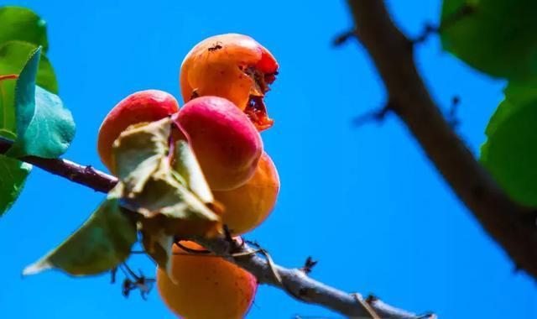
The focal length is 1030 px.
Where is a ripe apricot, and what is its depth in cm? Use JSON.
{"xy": [231, 74], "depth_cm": 49.8}
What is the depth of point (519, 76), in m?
0.341
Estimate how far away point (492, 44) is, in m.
0.340
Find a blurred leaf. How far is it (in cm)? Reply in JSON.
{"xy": [159, 190], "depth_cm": 38.5}
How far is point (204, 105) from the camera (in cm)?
44.7
